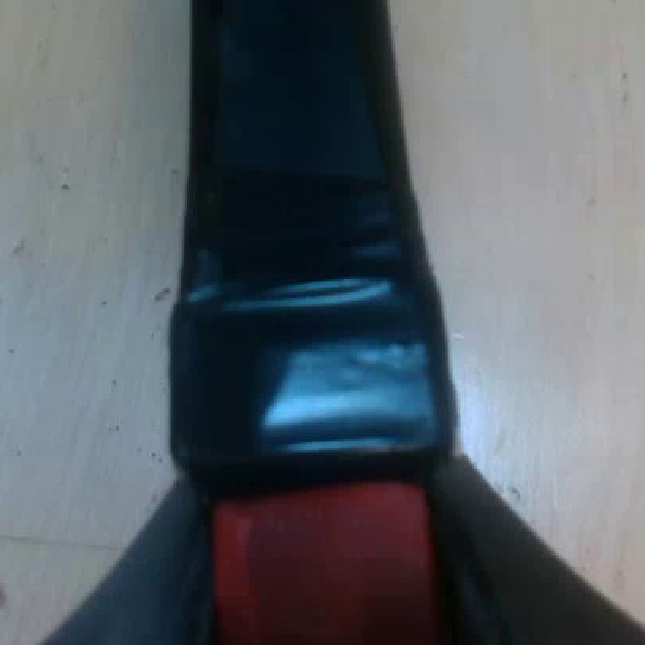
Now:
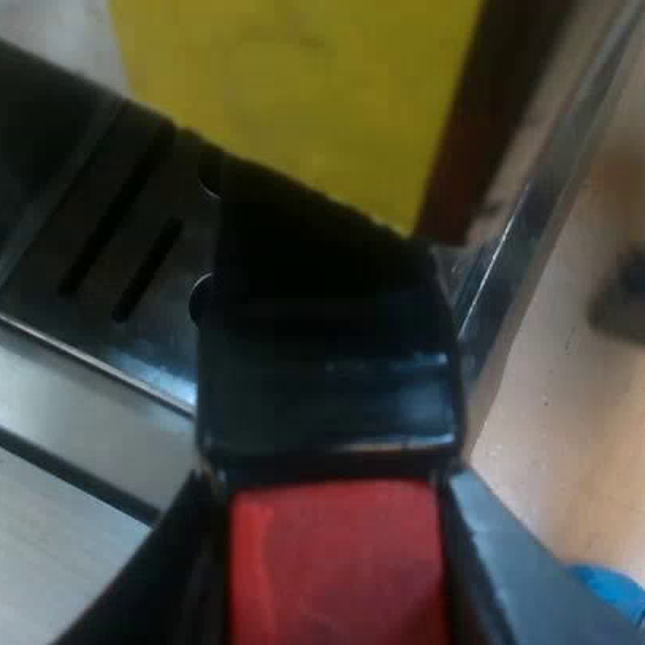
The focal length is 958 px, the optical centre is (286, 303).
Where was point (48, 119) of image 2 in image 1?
out of view
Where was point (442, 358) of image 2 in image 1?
moved
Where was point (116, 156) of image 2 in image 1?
out of view
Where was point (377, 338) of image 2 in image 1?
moved
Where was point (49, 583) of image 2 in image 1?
out of view
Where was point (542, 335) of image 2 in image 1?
out of view
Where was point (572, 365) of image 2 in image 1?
out of view
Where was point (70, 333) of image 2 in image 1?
out of view
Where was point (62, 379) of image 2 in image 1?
out of view
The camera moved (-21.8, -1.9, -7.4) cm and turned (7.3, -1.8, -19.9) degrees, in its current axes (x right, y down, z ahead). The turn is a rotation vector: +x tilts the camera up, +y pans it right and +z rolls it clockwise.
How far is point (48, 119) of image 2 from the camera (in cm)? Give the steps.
Same point in image 1: out of view, so can't triangulate
Estimated depth ≈ 24.8 cm
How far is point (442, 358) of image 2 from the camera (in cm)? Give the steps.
Same point in image 1: it moved, so can't triangulate
Estimated depth ≈ 9.5 cm
